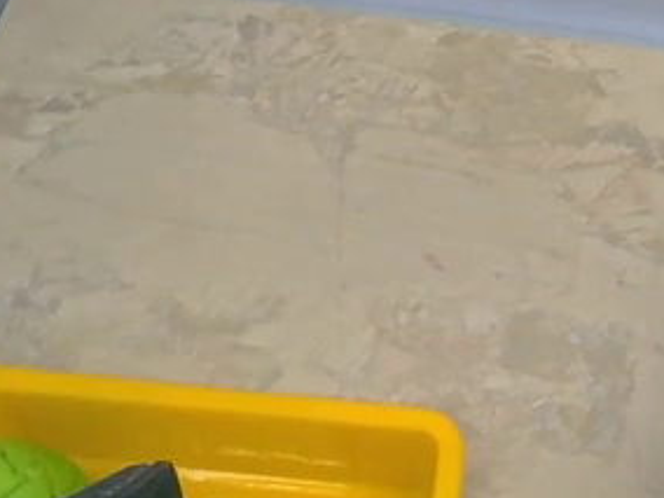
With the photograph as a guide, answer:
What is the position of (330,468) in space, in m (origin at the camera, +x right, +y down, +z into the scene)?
(0.000, 0.103, 0.474)

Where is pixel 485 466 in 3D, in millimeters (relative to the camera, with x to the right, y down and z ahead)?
(76, 108, 492)

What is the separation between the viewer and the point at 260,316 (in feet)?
1.799

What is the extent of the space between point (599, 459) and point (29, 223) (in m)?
0.332

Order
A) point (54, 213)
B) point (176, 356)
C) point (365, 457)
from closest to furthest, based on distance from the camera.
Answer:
1. point (365, 457)
2. point (176, 356)
3. point (54, 213)

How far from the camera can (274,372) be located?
52.9 centimetres

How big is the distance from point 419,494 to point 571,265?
16.7 cm

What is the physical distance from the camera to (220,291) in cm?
55.8

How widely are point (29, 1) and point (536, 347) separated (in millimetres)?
394

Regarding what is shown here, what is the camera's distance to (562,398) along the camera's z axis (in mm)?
510

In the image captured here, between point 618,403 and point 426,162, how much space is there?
0.188 metres

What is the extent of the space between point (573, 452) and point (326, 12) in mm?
339

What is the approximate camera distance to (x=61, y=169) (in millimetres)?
610

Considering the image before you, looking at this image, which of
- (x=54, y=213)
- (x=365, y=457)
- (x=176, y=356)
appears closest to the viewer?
(x=365, y=457)

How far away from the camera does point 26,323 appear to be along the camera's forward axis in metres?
0.551

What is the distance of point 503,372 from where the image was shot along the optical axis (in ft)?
1.711

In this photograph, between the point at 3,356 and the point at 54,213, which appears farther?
the point at 54,213

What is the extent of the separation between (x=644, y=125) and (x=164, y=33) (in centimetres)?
30.6

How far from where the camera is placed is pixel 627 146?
0.607 metres

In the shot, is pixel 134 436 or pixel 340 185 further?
pixel 340 185

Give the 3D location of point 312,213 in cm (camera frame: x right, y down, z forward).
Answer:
(-0.9, -1.9, 58.6)

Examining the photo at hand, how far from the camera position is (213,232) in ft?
1.905

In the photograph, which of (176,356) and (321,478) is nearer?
(321,478)
